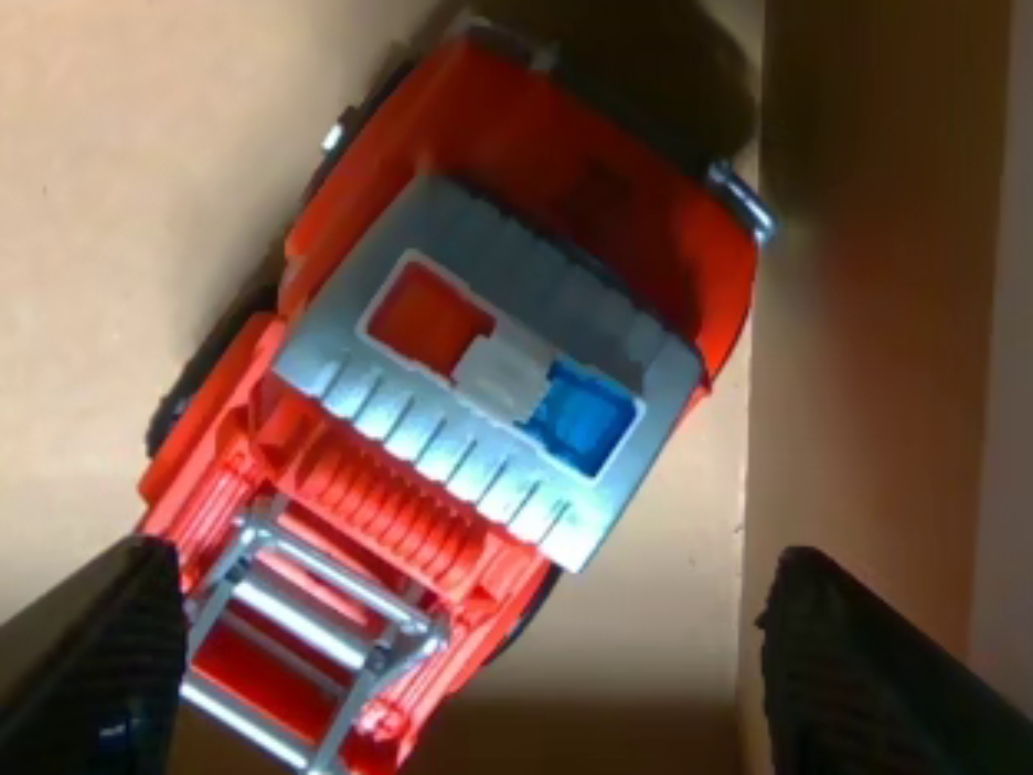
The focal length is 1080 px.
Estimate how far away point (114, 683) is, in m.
0.081
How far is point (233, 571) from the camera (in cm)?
12.5
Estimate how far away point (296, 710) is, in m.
0.126
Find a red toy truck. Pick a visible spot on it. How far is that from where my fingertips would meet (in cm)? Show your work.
Where the fingertips would meet: pixel (458, 632), depth ≈ 9.5 cm
Red toy truck: pixel (422, 409), depth ≈ 11.0 cm
Ahead = object depth - fingertip depth = 11.0 - 9.5 = 1.5 cm
Right of the fingertips ≈ -0.4 cm
Down from the fingertips ≈ -1.7 cm
Straight-line distance = √(ahead² + right² + down²) = √(1.5² + (-0.4)² + (-1.7)²) = 2.3 cm
